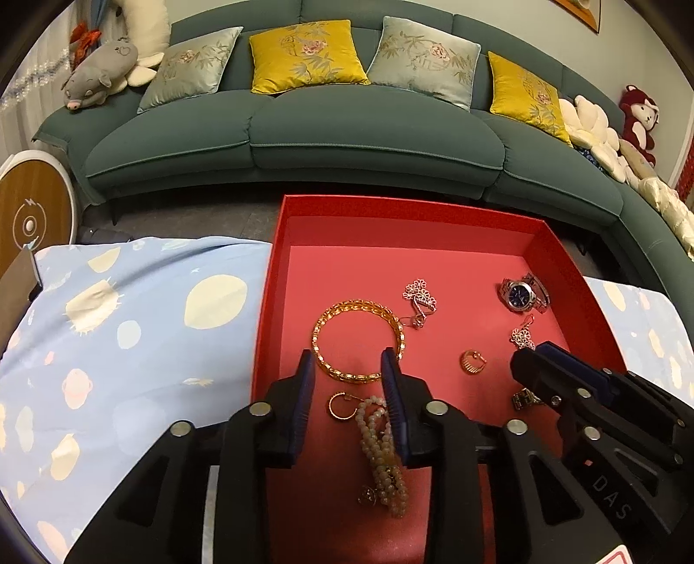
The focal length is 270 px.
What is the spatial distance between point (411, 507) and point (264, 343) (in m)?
0.12

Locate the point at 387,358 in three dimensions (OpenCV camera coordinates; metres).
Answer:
(0.016, 0.027, 0.108)

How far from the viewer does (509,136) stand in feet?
2.06

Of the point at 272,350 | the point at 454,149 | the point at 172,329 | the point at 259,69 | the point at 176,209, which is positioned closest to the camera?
the point at 272,350

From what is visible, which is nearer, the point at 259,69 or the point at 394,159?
the point at 394,159

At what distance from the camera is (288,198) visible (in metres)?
0.18

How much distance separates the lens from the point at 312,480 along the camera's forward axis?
11.3cm

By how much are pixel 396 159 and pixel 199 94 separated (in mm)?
789

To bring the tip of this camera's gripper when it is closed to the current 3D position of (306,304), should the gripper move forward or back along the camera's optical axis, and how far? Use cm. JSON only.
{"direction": "forward", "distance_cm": 5.1}

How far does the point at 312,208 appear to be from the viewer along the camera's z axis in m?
0.19

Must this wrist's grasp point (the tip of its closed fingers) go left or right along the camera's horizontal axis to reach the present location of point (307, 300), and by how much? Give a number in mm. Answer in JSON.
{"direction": "left", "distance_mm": 28}

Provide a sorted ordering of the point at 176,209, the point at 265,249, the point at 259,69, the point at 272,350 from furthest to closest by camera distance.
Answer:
1. the point at 176,209
2. the point at 259,69
3. the point at 265,249
4. the point at 272,350

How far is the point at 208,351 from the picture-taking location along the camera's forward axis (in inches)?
6.03

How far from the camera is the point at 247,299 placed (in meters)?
0.18

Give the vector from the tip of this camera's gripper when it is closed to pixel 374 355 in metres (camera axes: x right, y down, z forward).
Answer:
(0.017, 0.005, 0.032)

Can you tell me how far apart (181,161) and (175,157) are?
24mm

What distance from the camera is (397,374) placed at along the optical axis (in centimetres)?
9.6

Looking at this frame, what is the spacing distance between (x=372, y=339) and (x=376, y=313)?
0.79 inches

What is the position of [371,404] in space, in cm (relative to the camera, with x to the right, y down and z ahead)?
(1.2, 6.2, 13.8)

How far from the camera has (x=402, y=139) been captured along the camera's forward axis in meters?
0.58

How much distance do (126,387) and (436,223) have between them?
0.868ft

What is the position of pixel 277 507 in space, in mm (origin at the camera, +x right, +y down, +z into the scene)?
(-36, 110, 101)

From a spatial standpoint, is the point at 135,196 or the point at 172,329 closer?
the point at 172,329

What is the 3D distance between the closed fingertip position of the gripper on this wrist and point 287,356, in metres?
0.04

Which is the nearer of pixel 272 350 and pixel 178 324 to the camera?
pixel 272 350

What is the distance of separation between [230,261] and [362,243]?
0.11 m

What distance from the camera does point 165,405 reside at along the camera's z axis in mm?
125
